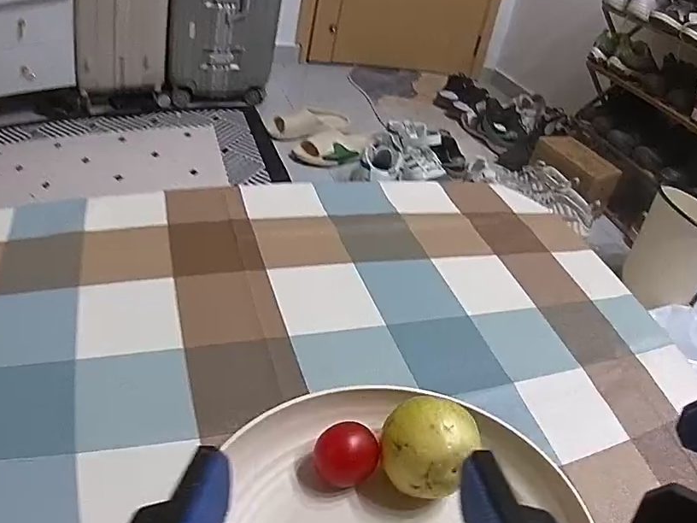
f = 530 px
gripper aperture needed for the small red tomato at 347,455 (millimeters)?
32 millimeters.
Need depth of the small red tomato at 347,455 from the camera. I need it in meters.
0.232 meters.
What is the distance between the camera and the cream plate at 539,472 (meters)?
0.251 meters.
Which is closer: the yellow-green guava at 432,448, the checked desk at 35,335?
The yellow-green guava.
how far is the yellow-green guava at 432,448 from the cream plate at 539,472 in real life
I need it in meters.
0.074 meters.
